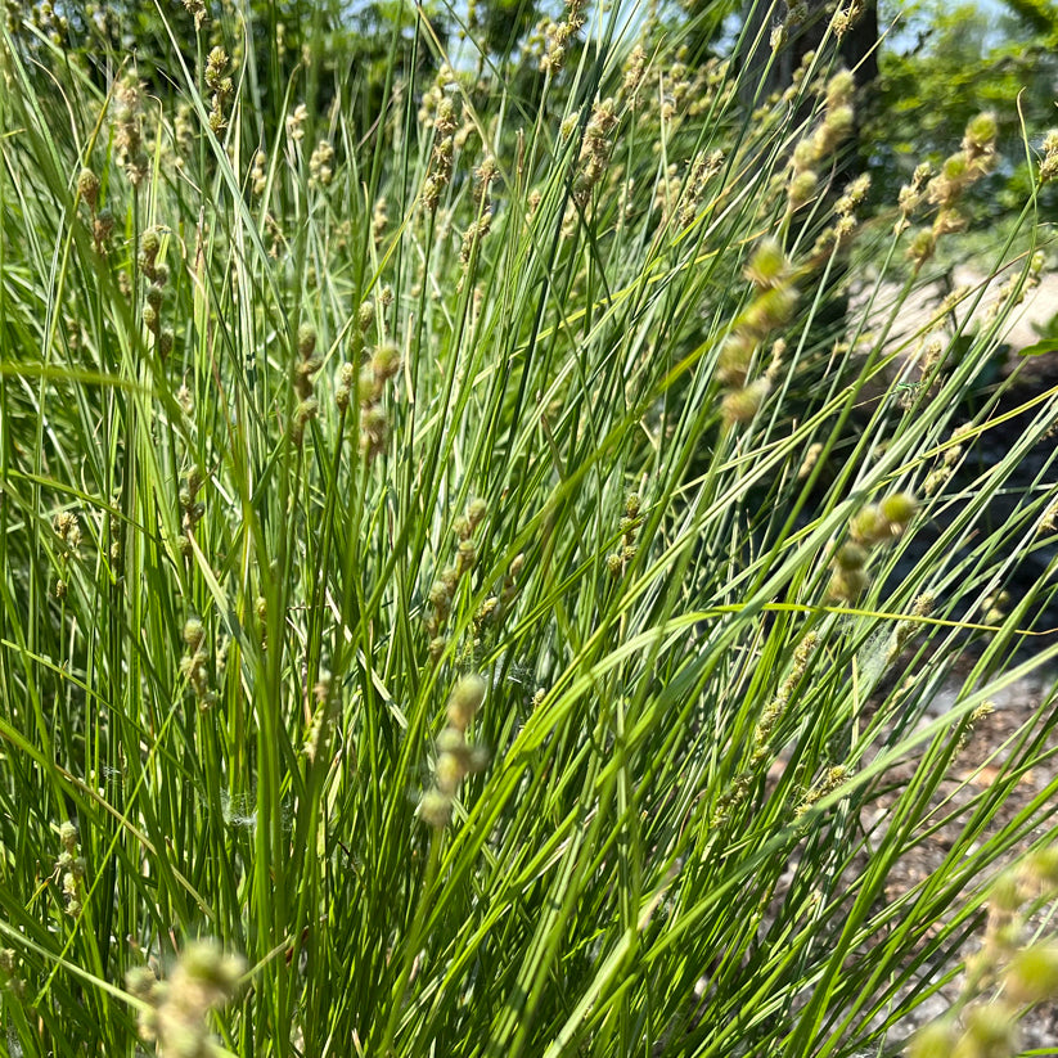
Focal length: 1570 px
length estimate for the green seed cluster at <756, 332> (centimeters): 3.1
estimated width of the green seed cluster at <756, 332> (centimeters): 0.9
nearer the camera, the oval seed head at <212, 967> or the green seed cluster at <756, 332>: oval seed head
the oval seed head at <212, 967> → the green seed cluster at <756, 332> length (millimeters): 129
